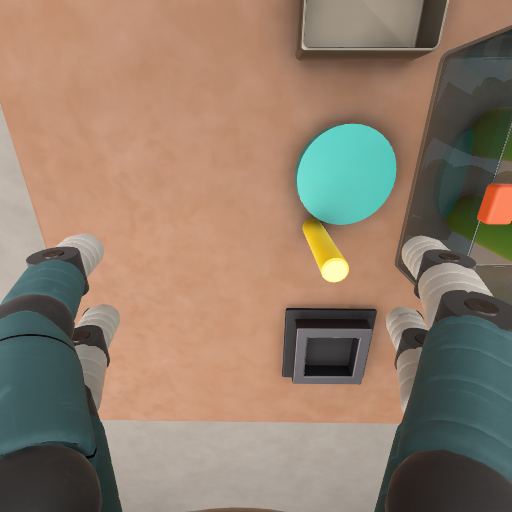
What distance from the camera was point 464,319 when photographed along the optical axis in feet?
0.221

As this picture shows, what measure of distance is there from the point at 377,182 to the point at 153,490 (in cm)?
270.0

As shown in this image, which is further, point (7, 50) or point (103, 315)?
point (7, 50)

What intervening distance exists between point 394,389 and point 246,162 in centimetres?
46.7

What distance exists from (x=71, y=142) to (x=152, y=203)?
0.116m

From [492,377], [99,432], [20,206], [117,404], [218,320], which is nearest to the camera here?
[492,377]

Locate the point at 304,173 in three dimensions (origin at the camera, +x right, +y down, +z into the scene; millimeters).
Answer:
(57, -97, 337)

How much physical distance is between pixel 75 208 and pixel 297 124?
308mm

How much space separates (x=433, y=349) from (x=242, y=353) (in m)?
0.448

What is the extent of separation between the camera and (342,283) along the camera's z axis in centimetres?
42.7

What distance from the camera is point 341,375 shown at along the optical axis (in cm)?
46.0

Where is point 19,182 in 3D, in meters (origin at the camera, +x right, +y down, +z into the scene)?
(-0.999, -0.310, 1.212)

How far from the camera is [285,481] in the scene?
2059 millimetres

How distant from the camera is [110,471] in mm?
76

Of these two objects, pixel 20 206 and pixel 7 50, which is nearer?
pixel 7 50

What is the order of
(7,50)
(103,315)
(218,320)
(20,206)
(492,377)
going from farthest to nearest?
(20,206) > (218,320) > (7,50) > (103,315) > (492,377)

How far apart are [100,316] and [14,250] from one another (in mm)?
1607

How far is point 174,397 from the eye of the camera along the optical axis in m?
0.527

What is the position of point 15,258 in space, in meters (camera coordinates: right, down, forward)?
(-1.137, 0.012, 1.357)

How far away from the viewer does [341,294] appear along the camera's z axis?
0.434 metres

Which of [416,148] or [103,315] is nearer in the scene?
[103,315]

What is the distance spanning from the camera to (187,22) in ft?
0.988

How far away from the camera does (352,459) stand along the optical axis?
76.77 inches
